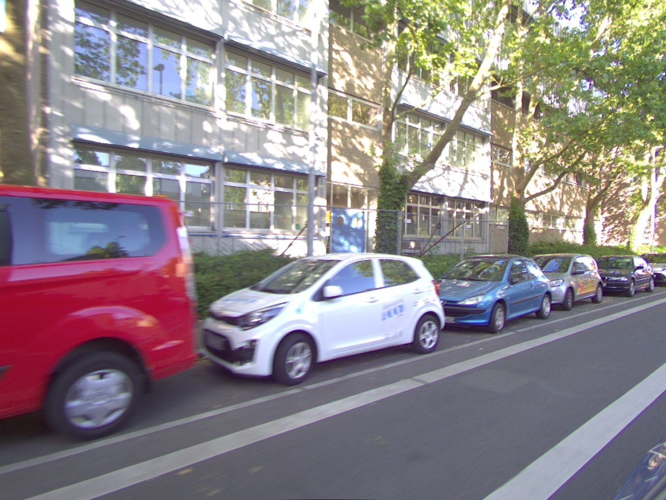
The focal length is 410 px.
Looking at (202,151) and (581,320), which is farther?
(202,151)

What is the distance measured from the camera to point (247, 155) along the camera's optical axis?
1371 cm

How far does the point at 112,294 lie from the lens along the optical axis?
3.47 meters

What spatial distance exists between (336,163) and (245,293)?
42.4 ft

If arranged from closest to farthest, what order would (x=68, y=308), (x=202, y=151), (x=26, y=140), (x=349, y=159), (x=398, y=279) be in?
1. (x=68, y=308)
2. (x=398, y=279)
3. (x=26, y=140)
4. (x=202, y=151)
5. (x=349, y=159)

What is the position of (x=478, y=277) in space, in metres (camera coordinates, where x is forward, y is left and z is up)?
(8.28, -2.90, -0.53)

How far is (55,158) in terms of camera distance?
1044 cm

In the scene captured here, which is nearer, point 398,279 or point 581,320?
point 398,279

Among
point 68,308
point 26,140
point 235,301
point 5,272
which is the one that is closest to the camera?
point 5,272

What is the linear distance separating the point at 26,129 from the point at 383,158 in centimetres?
949

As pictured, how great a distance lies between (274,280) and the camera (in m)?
5.68

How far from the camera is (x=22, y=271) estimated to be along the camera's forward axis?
3.03m

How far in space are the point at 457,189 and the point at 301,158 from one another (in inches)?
397

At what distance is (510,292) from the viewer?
26.4 feet

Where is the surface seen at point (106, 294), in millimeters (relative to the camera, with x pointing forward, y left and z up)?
(3431, 1886, -357)

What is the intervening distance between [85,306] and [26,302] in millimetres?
391

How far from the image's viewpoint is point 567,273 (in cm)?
1092

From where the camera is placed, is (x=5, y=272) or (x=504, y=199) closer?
(x=5, y=272)

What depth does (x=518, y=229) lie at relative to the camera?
65.6ft

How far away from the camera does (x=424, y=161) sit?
1399 cm

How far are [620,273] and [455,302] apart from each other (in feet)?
32.7

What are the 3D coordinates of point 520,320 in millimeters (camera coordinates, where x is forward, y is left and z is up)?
(8904, -4020, -1456)

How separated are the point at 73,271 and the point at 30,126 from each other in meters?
5.49
